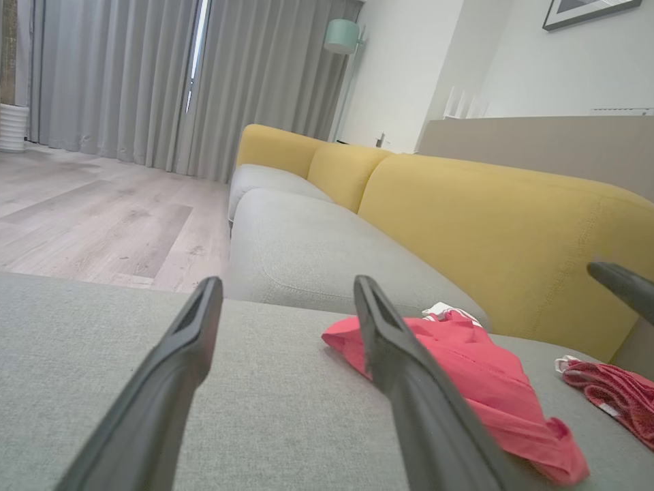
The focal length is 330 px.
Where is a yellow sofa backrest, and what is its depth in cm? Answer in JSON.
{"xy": [507, 227], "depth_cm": 81.3}
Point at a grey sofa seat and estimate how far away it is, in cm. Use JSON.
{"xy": [304, 244], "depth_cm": 81.0}
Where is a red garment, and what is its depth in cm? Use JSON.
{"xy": [484, 369], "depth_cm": 27.5}
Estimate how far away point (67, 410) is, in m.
0.224
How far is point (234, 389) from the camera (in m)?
0.276
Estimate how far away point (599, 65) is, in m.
1.197
